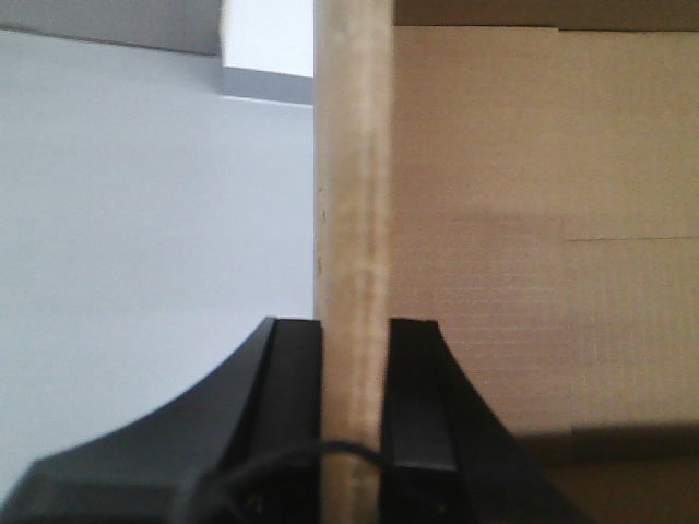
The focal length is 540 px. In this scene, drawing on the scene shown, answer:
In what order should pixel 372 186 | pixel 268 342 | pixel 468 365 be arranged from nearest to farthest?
1. pixel 372 186
2. pixel 268 342
3. pixel 468 365

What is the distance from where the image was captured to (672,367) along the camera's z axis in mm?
322

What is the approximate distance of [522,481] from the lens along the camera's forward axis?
6.6cm

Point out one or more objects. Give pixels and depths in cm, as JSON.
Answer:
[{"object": "box", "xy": [524, 218], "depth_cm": 31.3}]

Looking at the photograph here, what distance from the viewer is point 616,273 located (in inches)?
12.60

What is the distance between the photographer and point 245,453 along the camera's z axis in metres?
0.07

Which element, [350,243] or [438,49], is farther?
[438,49]

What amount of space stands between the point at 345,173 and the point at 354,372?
0.03 metres

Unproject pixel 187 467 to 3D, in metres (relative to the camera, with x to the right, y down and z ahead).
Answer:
(-0.017, 0.026, 0.062)

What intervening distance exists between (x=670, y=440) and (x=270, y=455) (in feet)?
1.07

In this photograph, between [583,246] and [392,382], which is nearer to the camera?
[392,382]

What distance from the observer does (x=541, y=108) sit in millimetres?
322

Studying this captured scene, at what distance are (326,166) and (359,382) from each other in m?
0.04

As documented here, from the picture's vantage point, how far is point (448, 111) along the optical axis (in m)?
0.32

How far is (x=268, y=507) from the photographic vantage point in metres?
0.07

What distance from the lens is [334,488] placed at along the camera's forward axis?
3.12 inches

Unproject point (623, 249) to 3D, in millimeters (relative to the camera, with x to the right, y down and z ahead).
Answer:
(170, 7, 323)

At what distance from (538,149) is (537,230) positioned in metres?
0.05
